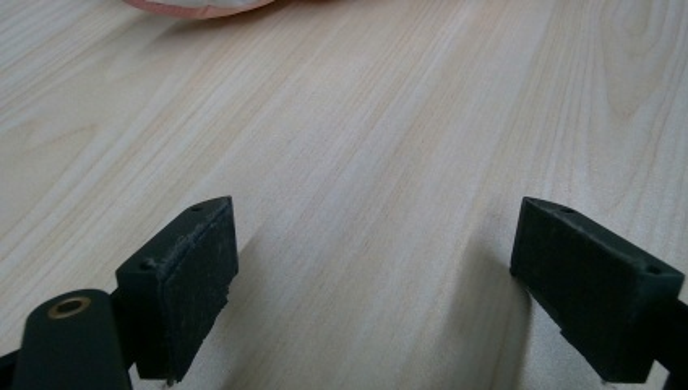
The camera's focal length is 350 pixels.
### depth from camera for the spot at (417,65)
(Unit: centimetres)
14.4 centimetres

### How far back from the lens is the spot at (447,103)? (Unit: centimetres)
13.4 centimetres

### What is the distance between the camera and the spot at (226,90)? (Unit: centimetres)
13.7 centimetres

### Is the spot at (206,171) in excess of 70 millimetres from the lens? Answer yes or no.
Yes

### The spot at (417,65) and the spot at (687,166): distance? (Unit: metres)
0.101 metres

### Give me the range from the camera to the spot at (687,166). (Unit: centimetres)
12.2 centimetres

